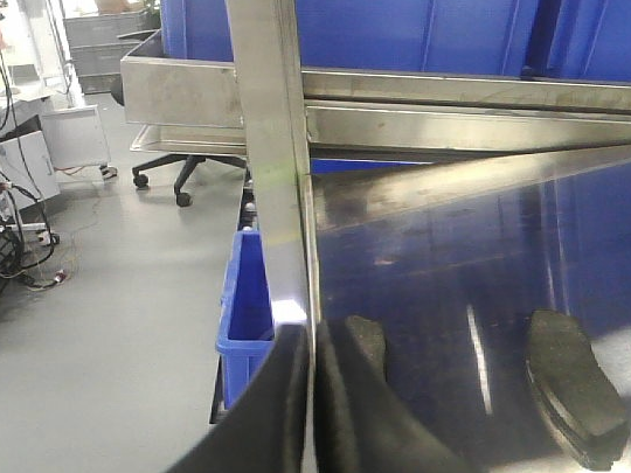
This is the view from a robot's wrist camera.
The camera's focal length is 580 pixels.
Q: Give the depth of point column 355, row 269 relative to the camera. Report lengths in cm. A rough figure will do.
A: 44 cm.
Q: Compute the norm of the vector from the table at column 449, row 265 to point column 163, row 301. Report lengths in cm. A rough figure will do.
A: It comes to 160 cm.
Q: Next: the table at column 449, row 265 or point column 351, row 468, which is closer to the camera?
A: That would be point column 351, row 468.
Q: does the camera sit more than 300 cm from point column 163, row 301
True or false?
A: false
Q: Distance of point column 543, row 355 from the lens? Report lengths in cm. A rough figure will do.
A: Roughly 32 cm.
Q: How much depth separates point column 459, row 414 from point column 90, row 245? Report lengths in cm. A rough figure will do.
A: I'd say 201 cm.
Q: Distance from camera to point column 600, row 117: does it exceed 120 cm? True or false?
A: false
